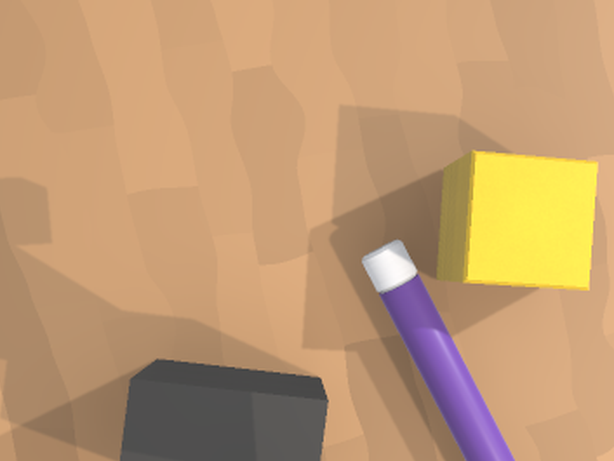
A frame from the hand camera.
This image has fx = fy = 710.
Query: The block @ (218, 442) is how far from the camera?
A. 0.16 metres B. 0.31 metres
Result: A
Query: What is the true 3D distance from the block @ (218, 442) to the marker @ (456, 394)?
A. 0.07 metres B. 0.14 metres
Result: A
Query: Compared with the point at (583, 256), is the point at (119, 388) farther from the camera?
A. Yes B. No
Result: A
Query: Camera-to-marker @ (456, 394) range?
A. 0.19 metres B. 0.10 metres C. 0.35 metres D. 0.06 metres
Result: A
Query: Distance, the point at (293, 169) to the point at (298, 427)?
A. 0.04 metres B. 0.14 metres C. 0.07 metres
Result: C
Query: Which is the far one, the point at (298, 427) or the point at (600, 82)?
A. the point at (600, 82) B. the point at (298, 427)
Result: A
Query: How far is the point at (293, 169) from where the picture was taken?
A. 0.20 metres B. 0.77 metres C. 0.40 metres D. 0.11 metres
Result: A
